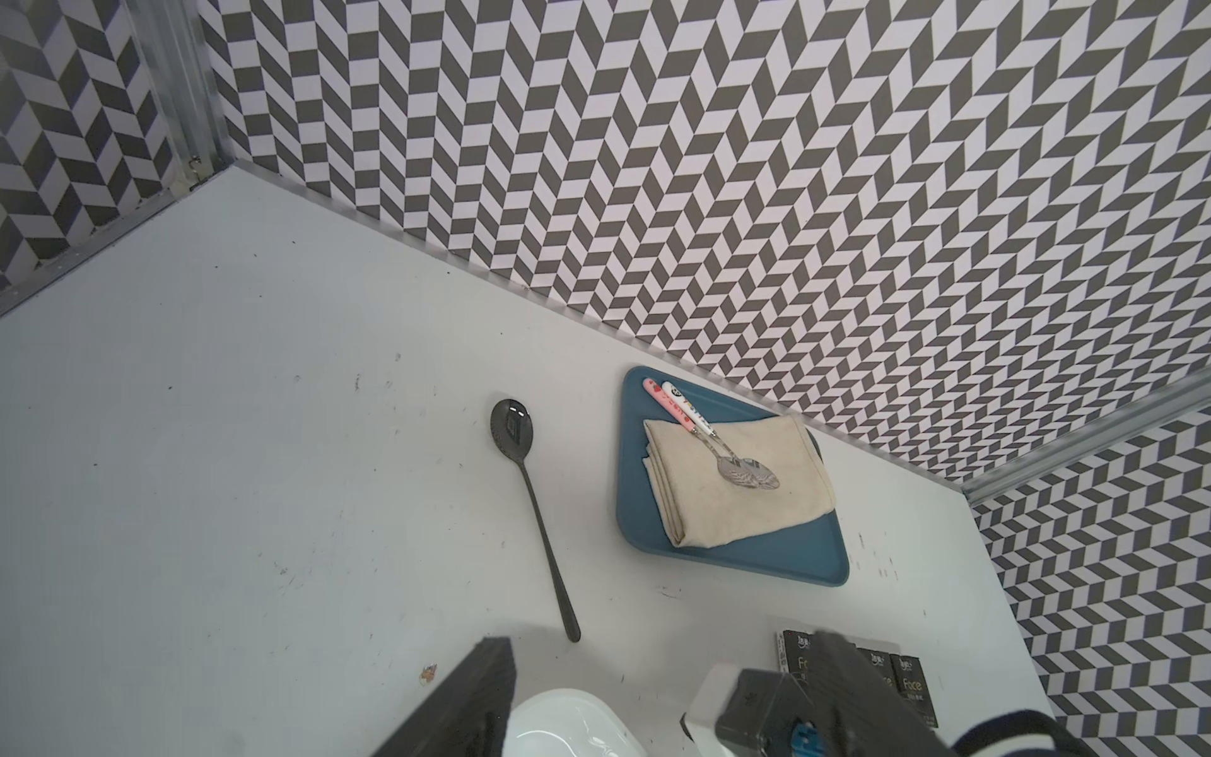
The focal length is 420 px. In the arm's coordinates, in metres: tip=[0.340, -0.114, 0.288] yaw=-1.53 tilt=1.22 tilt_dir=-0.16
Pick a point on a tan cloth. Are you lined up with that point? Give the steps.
Tan cloth: pixel (713, 511)
Going straight down, the gripper lands at: (443, 729)
Gap right in the picture: about 0.221 m
Gap up in the picture: about 0.179 m
Picture right, in the arm's axes = (cos(yaw), sin(yaw)) = (cos(-1.53), sin(-1.53)) = (0.041, -0.999)
Picture up, in the arm's axes = (-sin(yaw), cos(yaw)) = (0.999, 0.041)
Move = gap right * picture right + gap up * picture up = 0.221 * (0.041, -0.999) + 0.179 * (0.999, 0.041) = (0.188, -0.213) m
Target = tip + move = (0.340, -0.114) + (0.188, -0.213) = (0.528, -0.327) m
Length of the move = sqrt(0.188^2 + (-0.213)^2) = 0.284 m
Lined up (within 0.02 m)? 0.284 >= 0.02, so no
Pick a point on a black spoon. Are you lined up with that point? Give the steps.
Black spoon: pixel (511, 419)
Going straight down, the gripper lands at: (443, 729)
Gap right in the picture: about 0.000 m
Gap up in the picture: about 0.226 m
Picture right, in the arm's axes = (cos(yaw), sin(yaw)) = (cos(-1.53), sin(-1.53)) = (0.041, -0.999)
Picture up, in the arm's axes = (-sin(yaw), cos(yaw)) = (0.999, 0.041)
Move = gap right * picture right + gap up * picture up = 0.000 * (0.041, -0.999) + 0.226 * (0.999, 0.041) = (0.226, 0.009) m
Target = tip + move = (0.340, -0.114) + (0.226, 0.009) = (0.566, -0.105) m
Length of the move = sqrt(0.226^2 + 0.009^2) = 0.226 m
Lined up (within 0.02 m)? 0.226 >= 0.02, so no
